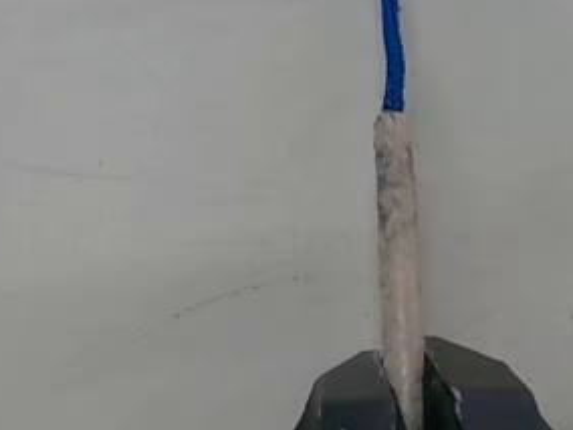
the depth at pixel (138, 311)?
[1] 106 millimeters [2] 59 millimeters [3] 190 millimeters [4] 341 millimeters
[1] 106 millimeters

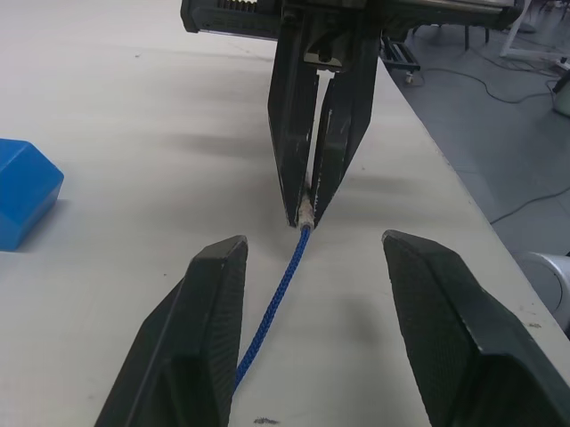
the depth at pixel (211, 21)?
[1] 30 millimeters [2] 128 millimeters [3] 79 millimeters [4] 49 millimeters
[2] 128 millimeters

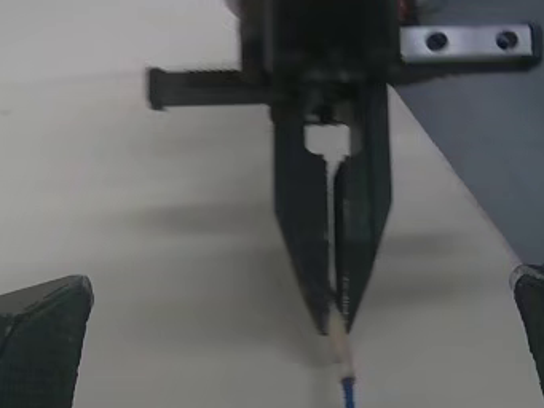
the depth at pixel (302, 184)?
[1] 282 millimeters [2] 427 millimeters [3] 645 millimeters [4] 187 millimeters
[4] 187 millimeters

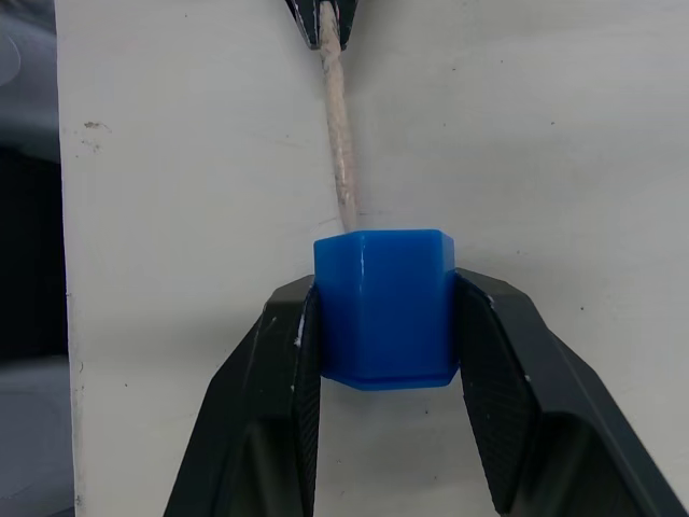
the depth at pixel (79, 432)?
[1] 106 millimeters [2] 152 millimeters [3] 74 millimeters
[1] 106 millimeters

